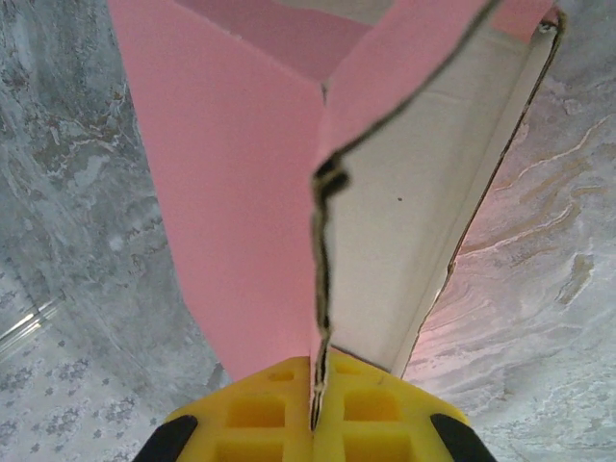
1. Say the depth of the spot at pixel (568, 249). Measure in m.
Roughly 0.127 m
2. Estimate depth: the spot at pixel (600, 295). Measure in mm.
Roughly 130 mm
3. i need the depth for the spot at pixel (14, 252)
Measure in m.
Roughly 0.525 m
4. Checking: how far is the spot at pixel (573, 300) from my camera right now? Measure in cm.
Roughly 13.7 cm
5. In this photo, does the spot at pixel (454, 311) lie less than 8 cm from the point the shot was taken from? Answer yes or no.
No
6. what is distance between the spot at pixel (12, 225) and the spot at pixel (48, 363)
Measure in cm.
Roughly 35.1 cm
